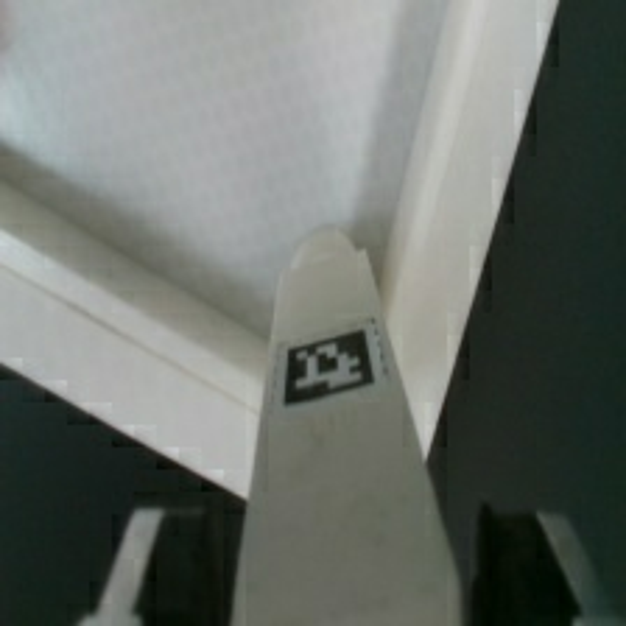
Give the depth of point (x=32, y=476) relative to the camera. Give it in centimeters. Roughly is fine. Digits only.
20
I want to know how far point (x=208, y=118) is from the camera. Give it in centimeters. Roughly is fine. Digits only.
18
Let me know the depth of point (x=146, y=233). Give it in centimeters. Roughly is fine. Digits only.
18
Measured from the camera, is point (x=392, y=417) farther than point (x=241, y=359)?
no
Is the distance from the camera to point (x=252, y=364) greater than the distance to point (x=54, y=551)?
no
